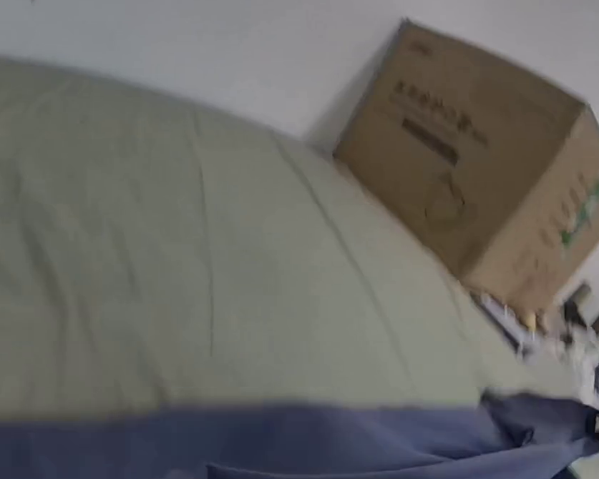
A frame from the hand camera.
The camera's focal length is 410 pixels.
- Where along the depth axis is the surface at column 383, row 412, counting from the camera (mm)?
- 329 mm
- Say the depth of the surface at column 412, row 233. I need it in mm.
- 980 mm
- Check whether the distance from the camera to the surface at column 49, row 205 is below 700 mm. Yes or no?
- yes
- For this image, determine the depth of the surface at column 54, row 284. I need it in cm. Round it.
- 23 cm
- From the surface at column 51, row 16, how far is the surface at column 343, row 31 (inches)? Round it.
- 29 in
